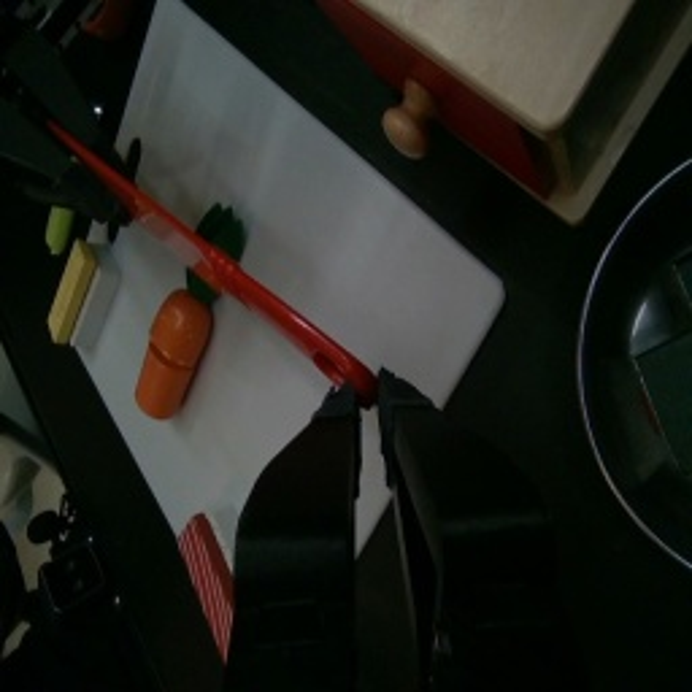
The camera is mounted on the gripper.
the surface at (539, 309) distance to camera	20cm
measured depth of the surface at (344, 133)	27cm
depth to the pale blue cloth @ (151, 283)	no pale blue cloth in this image
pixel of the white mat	(366, 177)
